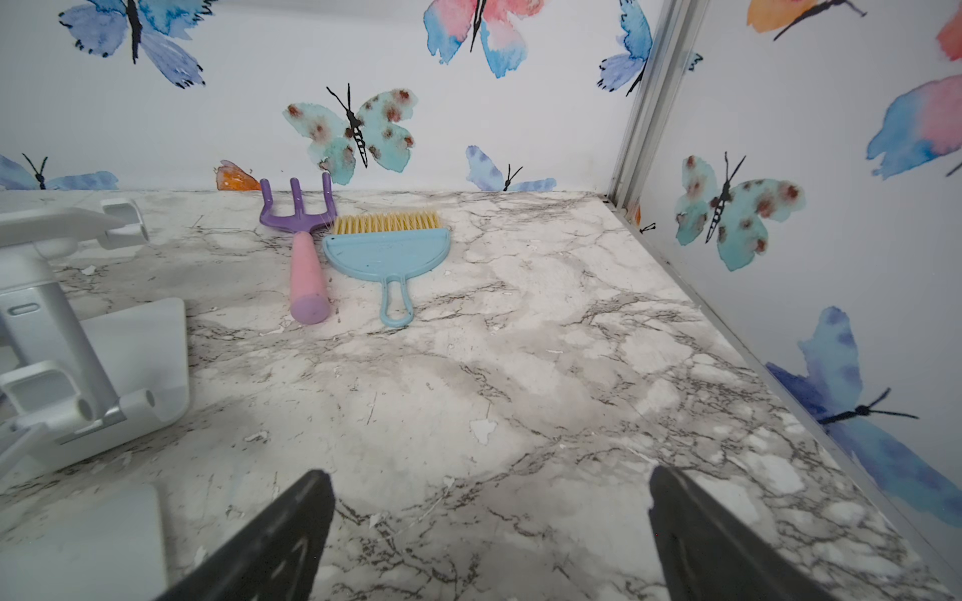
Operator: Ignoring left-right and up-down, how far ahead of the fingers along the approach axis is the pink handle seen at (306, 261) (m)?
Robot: 0.19 meters along the approach axis.
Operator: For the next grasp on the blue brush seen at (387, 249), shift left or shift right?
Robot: It's left for the blue brush seen at (387, 249).
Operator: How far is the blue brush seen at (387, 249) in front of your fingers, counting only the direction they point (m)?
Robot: Looks like 0.25 meters.
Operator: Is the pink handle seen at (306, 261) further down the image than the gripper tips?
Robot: No.
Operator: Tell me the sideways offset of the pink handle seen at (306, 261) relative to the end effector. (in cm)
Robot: Around 15 centimeters left.
